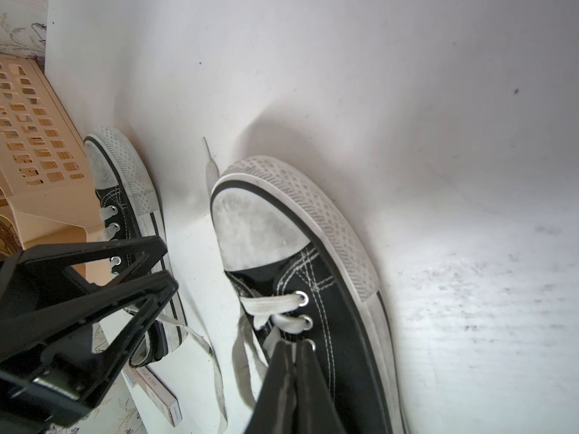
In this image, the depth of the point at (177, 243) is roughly 26.4 centimeters.
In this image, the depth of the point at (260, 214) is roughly 12.5 centimeters.
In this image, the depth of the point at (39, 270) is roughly 15.7 centimeters.
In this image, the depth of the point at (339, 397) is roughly 14.4 centimeters.
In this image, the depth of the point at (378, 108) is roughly 11.3 centimeters.
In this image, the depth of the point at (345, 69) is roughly 11.6 centimeters.
